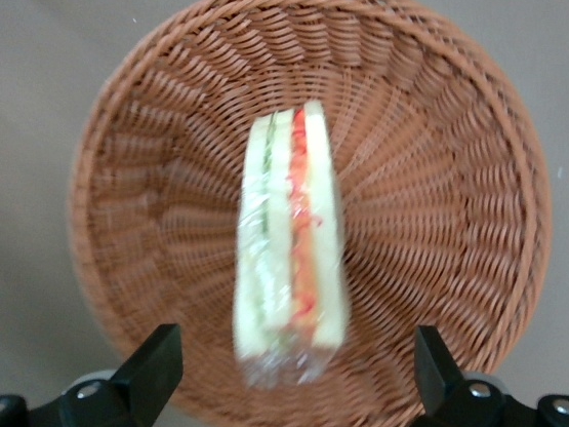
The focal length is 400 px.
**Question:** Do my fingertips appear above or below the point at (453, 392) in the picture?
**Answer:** In the picture, the fingertips are above the point at (453, 392).

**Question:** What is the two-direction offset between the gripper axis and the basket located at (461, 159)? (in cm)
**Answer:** It's 10.1 cm to the right and 6.4 cm up in the gripper's frame.

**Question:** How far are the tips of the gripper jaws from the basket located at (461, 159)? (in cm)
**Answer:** 16.5 cm away.

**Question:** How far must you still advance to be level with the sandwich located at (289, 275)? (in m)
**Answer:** Roughly 0.024 m ahead of the tips.

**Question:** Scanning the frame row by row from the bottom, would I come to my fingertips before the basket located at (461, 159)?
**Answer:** Yes.

